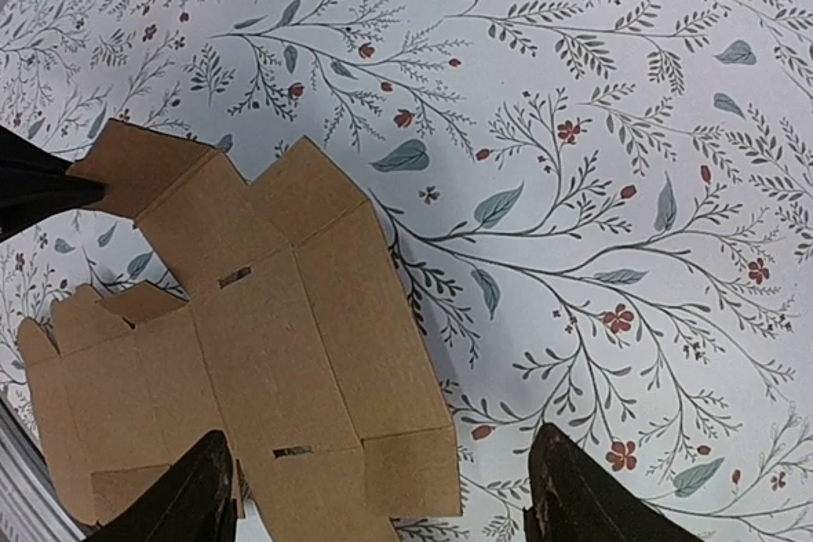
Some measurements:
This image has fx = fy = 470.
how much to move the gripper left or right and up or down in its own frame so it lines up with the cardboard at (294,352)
4.3 cm left, then 8.0 cm down
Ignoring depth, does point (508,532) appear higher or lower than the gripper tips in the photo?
lower
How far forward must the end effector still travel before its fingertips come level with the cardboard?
12.4 cm
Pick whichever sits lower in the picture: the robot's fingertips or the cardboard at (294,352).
the robot's fingertips
